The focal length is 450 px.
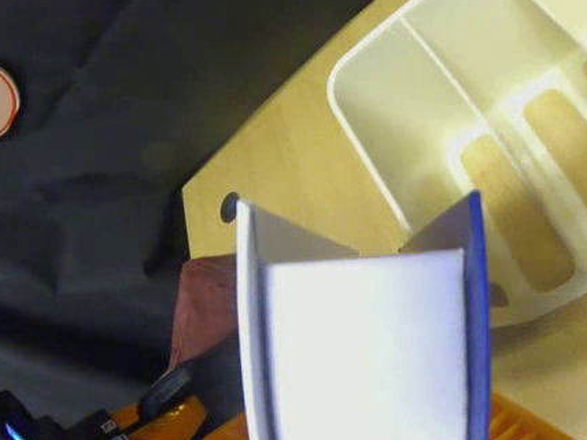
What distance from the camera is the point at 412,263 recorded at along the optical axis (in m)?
0.068

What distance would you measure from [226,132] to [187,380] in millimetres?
548

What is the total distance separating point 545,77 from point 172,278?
28.08 inches

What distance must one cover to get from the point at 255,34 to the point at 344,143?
20.6cm

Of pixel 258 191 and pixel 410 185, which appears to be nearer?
pixel 410 185

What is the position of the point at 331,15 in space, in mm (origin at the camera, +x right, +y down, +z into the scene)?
(44, -319, 546)

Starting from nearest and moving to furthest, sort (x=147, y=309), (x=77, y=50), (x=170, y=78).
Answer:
(x=77, y=50) → (x=170, y=78) → (x=147, y=309)

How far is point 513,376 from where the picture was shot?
33.1 cm

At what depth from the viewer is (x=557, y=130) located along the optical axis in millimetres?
334

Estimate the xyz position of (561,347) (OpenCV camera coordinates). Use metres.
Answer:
(0.219, 0.127, 0.305)

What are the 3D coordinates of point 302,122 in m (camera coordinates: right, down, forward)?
(0.011, -0.163, 0.636)

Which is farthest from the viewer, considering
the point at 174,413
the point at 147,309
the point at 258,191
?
the point at 147,309

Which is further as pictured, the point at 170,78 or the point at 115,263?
the point at 115,263

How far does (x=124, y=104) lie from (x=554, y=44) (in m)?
0.547

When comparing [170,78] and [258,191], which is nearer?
[170,78]

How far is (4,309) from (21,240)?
15.7 centimetres

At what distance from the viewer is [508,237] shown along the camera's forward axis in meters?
0.358

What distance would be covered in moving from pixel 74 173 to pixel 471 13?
680mm

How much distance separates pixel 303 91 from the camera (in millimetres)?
648

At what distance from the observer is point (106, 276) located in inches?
29.23

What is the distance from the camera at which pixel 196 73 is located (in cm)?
57.0

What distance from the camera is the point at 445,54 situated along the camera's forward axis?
30.7 centimetres

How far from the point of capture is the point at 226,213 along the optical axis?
0.734 m
